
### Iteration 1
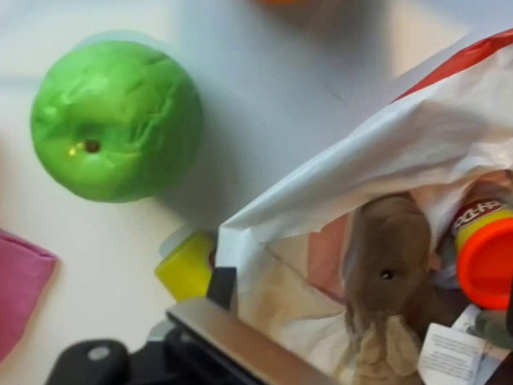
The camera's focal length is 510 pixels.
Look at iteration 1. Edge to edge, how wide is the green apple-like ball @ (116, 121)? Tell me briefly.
Maybe 7.9 centimetres.

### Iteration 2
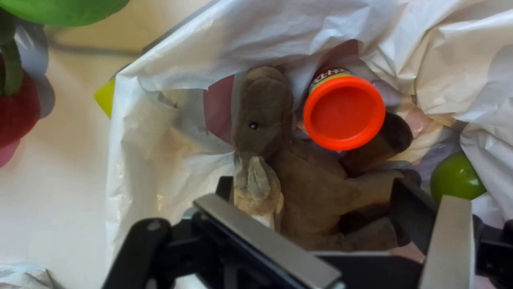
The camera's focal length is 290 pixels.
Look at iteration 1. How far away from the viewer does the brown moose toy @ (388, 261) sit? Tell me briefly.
Depth: 26.8 centimetres.
